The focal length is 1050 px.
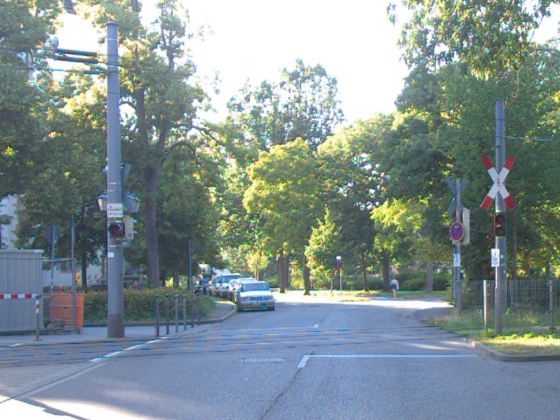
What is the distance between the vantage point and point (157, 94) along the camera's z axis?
4536cm

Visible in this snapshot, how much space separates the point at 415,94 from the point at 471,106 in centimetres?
626

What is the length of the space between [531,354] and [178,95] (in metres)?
28.5

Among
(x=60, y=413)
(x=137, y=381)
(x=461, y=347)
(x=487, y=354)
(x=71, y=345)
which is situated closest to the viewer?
(x=60, y=413)

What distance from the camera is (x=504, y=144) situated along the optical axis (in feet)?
123

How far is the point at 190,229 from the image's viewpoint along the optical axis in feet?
186

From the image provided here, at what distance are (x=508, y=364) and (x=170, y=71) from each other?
1278 inches

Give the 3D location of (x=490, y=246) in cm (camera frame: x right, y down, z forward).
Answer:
(815, 133, 4030)

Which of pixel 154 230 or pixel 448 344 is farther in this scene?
pixel 154 230

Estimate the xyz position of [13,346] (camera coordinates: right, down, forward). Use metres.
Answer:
(-6.11, 3.03, 25.19)

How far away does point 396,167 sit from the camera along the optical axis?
4370 cm

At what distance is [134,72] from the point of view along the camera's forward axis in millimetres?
47523

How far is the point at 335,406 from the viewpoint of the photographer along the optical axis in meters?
12.9

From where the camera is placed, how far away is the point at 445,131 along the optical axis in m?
44.6

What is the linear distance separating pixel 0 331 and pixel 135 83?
20.3 metres

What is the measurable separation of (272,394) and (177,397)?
49.0 inches

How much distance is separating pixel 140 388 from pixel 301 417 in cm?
394

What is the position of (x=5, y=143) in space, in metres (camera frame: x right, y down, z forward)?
(-10.13, -2.32, 41.20)

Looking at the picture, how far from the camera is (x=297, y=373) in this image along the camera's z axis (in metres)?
17.0

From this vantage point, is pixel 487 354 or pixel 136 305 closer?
pixel 487 354

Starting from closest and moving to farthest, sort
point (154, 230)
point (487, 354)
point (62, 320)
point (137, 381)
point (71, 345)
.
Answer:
point (137, 381) < point (487, 354) < point (71, 345) < point (62, 320) < point (154, 230)

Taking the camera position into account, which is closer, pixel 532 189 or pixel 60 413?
pixel 60 413

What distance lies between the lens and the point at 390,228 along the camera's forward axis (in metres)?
77.5
